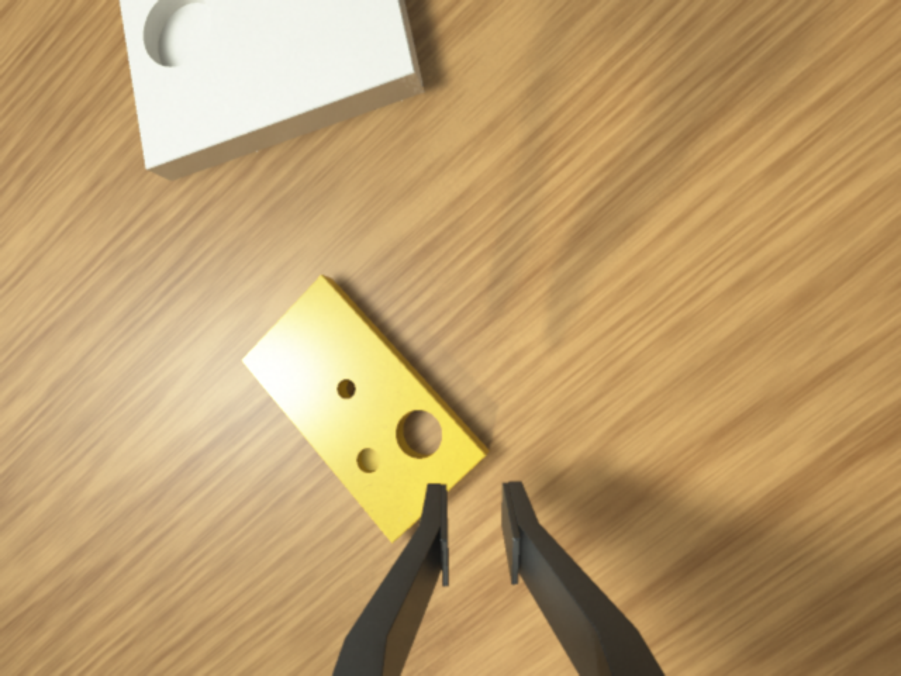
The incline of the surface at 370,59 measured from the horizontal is 0 deg.
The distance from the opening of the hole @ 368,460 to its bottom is 5 mm.
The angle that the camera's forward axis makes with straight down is 13 deg.
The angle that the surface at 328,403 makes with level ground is 0 deg.
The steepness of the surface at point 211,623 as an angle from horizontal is 0 deg.
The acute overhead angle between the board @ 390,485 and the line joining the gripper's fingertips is 47 deg.
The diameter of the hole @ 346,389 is 9 mm.
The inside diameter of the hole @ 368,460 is 11 mm.
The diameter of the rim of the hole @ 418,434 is 20 mm.
